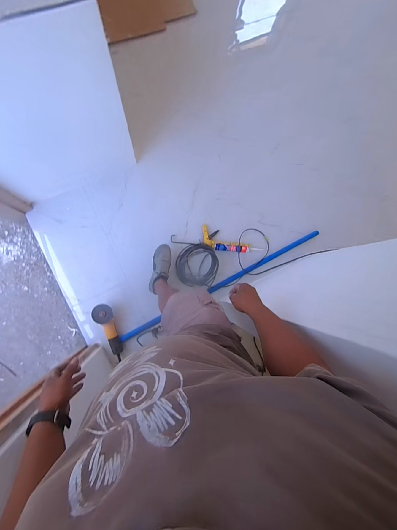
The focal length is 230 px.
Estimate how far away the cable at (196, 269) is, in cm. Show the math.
Endpoints: (198, 243), (198, 286)
Physical size ≈ 24.9 cm
Apparent size = 286 - 243 = 43 px
Depth = focal length · physical size / apparent size = 230 · 24.9 / 43 = 133.2 cm
